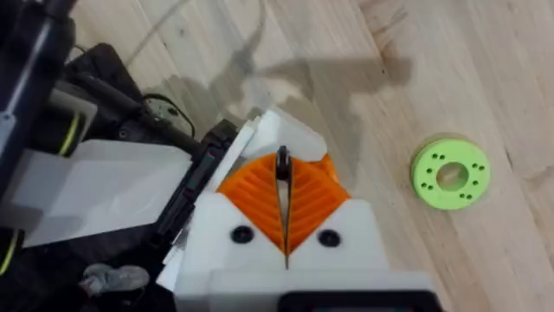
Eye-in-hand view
Quick one: depth of the thin dark screw at <283, 165>?

Approx. 0.185 m.

Quick one: depth of pixel <282, 146>?

Approx. 0.217 m.

Quick one: depth of pixel <279, 287>?

Approx. 0.101 m.

Quick one: depth of pixel <159, 233>?

Approx. 0.234 m.

Quick one: depth of pixel <409, 44>?

Approx. 0.370 m.

Quick one: depth of pixel <222, 76>?

Approx. 0.396 m.

